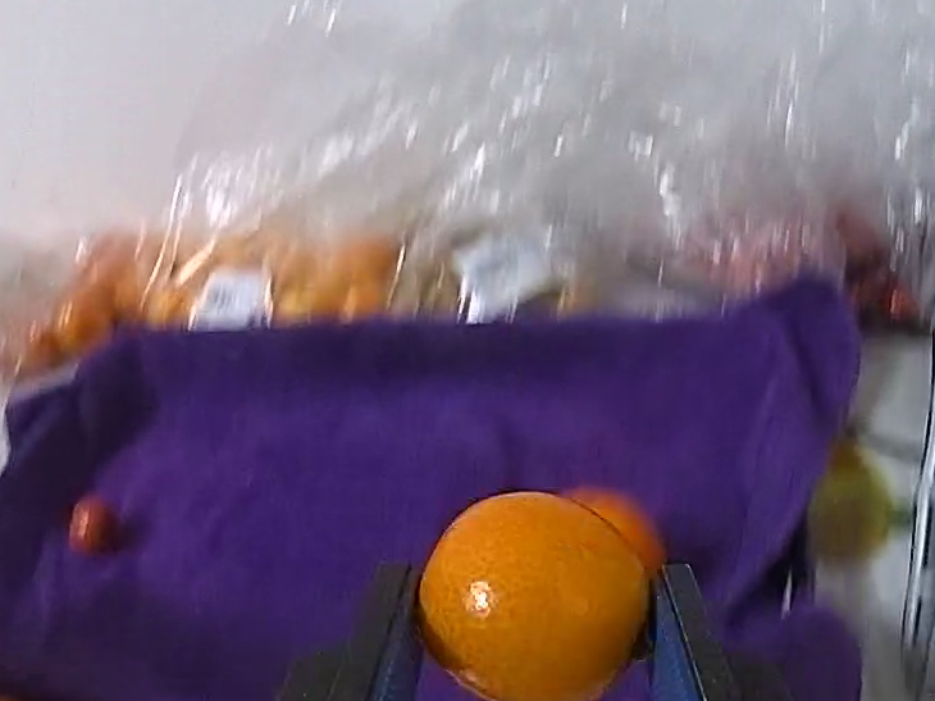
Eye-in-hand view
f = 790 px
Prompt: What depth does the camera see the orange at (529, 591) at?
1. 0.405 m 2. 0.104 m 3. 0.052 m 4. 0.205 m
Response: 2.

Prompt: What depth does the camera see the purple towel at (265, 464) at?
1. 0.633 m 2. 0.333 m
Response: 2.

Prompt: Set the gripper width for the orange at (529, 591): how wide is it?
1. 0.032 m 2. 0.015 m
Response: 1.

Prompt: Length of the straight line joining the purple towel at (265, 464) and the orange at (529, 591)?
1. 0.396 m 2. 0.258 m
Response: 2.

